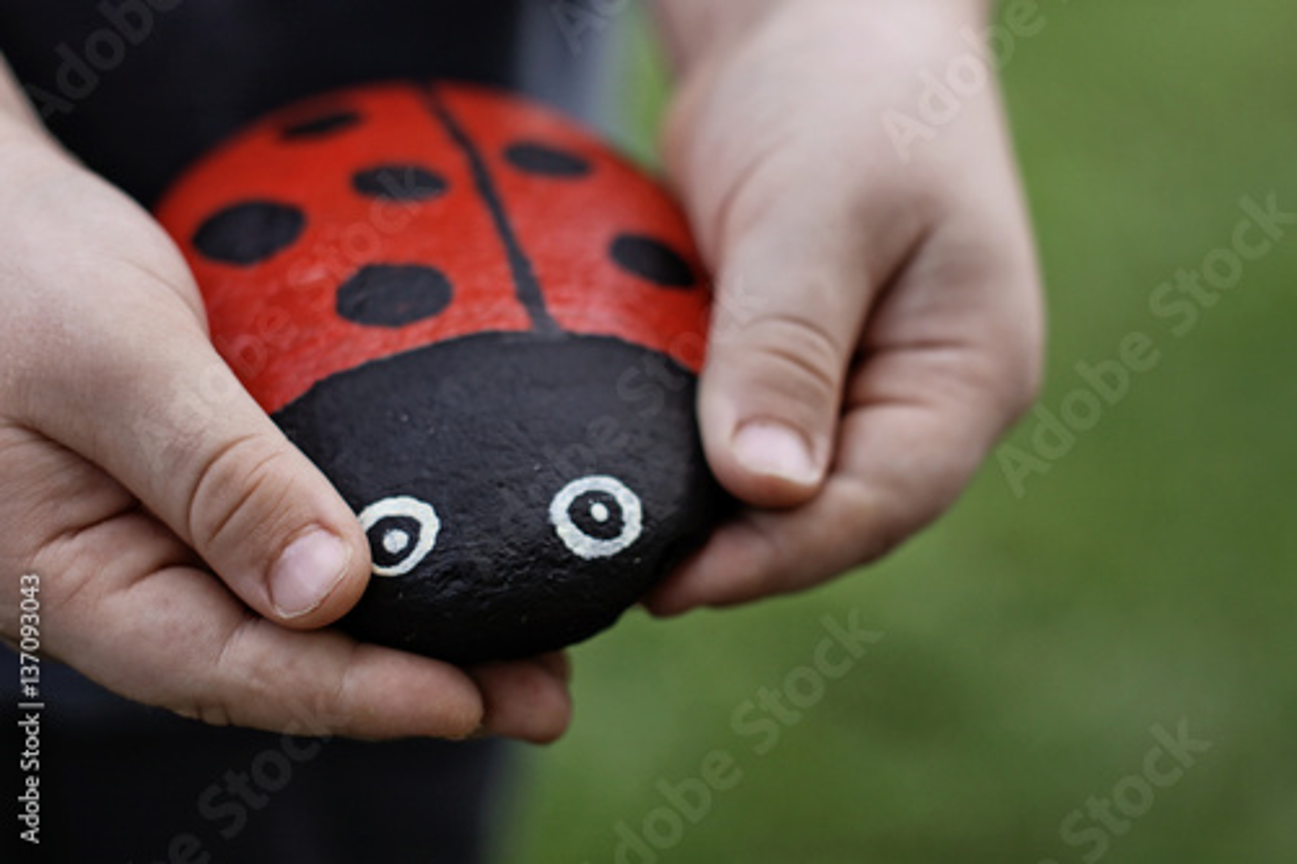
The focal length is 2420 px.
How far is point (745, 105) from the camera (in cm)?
40.4
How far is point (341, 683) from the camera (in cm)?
33.3
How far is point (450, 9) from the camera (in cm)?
45.6
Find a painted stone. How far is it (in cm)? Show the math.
Pixel: (465, 354)
Endpoints: (304, 105), (626, 603)
Apparent size = √((626 − 304)² + (603 − 105)²) = 593 px
Real size ≈ 8.6 cm
Depth = focal length × real size / apparent size = 2420 × 8.6 / 593 = 35.1 cm
